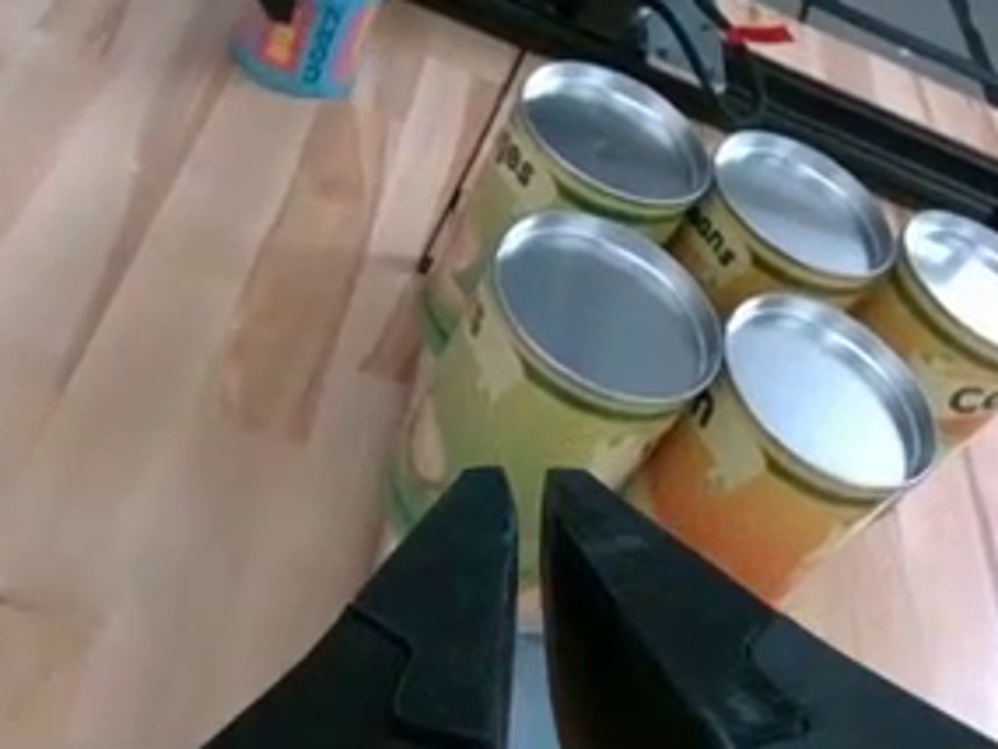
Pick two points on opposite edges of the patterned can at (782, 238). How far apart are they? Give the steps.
Physical span: about 5.9 cm
Edges: (704, 200), (871, 281)
Apparent span = sqrt((871 - 704)^2 + (281 - 200)^2) = 186 px
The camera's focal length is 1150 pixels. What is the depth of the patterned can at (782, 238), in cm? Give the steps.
Distance from the camera = focal length * physical span / apparent span = 1150 * 5.9 / 186 = 36.5 cm
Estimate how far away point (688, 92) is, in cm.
66.6
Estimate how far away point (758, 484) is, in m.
0.30
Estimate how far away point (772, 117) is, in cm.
68.3
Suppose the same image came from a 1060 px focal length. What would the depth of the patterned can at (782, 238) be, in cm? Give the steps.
Distance from the camera = focal length * physical span / apparent span = 1060 * 5.9 / 186 = 33.6 cm
